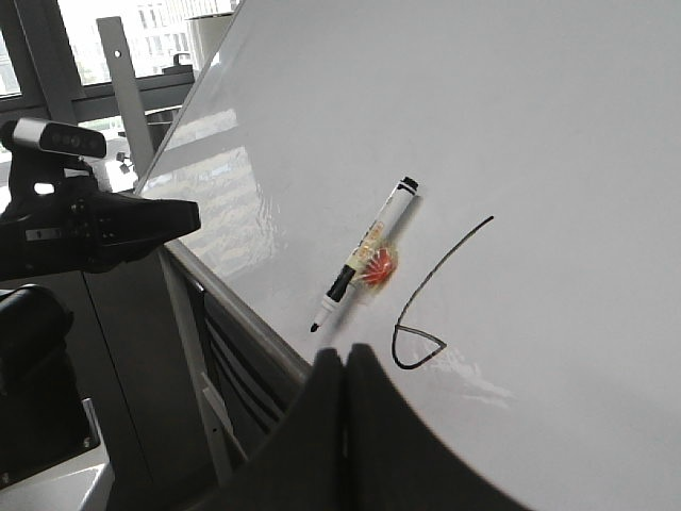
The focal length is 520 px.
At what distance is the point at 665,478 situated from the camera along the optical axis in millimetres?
236

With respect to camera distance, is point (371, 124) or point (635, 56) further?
point (371, 124)

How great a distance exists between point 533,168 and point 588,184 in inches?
1.57

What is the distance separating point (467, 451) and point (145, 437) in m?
1.12

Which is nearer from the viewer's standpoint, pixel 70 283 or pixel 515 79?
pixel 515 79

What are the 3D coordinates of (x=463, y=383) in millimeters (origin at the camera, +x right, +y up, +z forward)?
(73, -85, 321)

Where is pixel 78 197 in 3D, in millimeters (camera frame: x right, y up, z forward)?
(-190, 33, 373)

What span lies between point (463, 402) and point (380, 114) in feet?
0.90

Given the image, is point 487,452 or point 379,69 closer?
point 487,452

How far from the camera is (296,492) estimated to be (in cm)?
6.4

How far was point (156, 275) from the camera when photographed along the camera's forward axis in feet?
3.61

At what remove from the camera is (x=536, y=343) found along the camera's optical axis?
0.986ft

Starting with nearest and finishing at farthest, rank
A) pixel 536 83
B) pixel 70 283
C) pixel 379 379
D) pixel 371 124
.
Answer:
pixel 379 379
pixel 536 83
pixel 371 124
pixel 70 283

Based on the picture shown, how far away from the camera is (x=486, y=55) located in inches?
16.20

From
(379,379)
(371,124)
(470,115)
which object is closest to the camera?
(379,379)

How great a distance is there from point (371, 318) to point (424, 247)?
6.6cm

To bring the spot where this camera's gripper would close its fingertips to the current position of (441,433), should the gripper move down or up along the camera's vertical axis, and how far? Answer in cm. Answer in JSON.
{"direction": "down", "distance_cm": 8.3}

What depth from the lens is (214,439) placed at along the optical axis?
1236mm

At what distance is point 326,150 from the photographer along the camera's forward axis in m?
0.52

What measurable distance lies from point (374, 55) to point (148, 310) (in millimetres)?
815

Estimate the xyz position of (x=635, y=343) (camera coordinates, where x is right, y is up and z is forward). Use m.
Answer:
(0.147, -0.050, 0.266)

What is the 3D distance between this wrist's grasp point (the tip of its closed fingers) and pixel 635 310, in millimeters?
216

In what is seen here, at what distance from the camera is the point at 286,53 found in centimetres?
66.4

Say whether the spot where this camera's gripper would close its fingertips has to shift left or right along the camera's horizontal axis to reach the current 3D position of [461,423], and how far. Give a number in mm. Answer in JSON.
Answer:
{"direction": "right", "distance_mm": 69}

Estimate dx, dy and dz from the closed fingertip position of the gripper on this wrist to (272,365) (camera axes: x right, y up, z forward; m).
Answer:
(-0.063, -0.073, 0.332)

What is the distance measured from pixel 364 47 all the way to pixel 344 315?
0.29 meters

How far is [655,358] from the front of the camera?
0.844 ft
